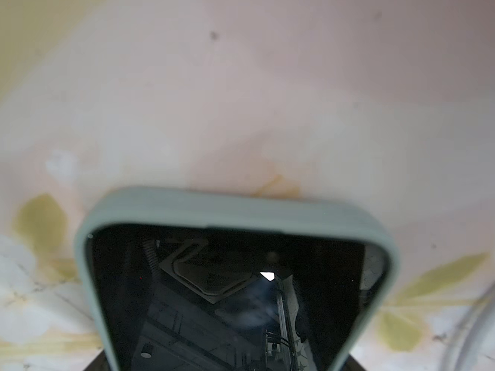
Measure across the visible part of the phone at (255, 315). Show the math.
Actual size ≈ 7.2 cm
Edges: (92, 315), (372, 315)
Size in the image = 372 − 92 = 280 px
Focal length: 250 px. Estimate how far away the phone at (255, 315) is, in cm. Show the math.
Depth = focal length × actual size ÷ size in the image = 250 × 7.2 ÷ 280 = 6.4 cm
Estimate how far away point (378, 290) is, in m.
0.059
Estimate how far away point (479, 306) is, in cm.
8.5
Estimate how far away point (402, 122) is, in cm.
5.1
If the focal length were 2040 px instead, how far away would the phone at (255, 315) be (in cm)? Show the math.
Depth = focal length × actual size ÷ size in the image = 2040 × 7.2 ÷ 280 = 52.5 cm
